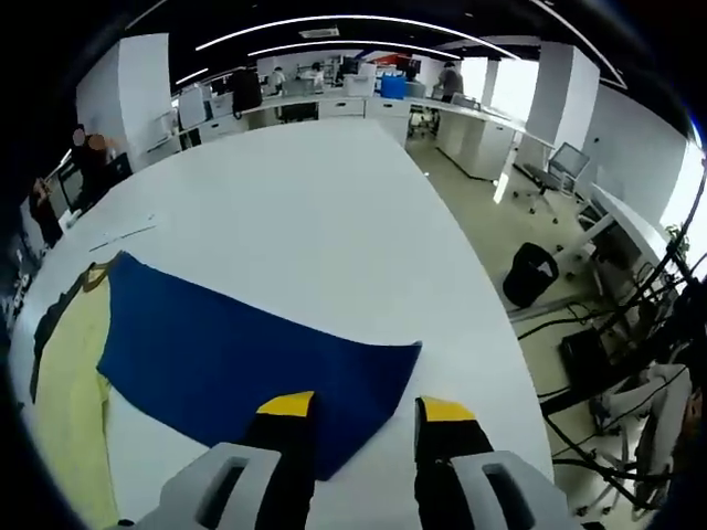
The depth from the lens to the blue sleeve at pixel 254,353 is 150 mm.
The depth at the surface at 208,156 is 485 mm.
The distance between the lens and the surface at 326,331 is 165 mm.
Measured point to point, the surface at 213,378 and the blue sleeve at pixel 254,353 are 38 mm apart.
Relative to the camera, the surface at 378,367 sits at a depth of 149 mm.
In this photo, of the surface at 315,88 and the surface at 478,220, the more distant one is the surface at 315,88.
